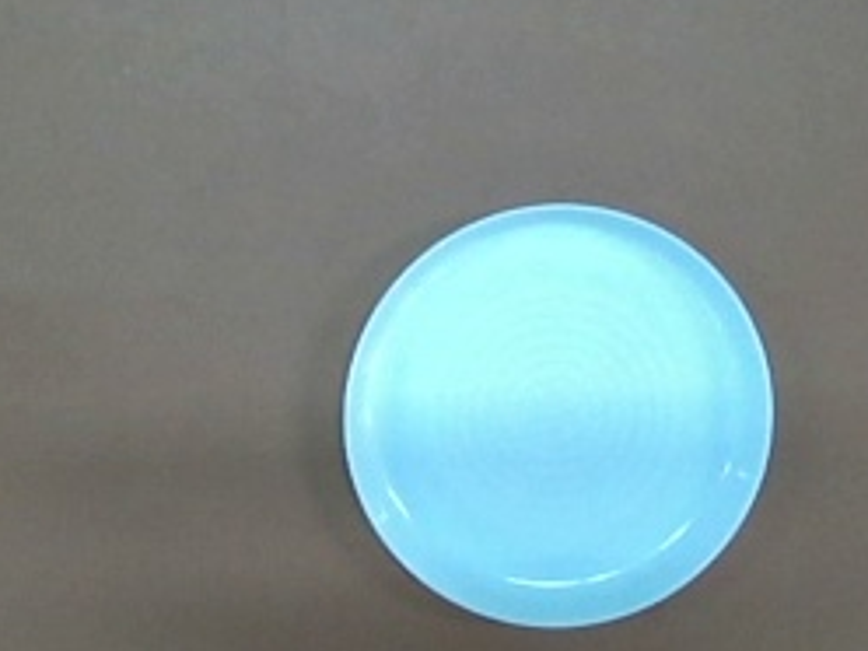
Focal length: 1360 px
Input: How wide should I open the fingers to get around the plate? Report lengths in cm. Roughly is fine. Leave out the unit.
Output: 18
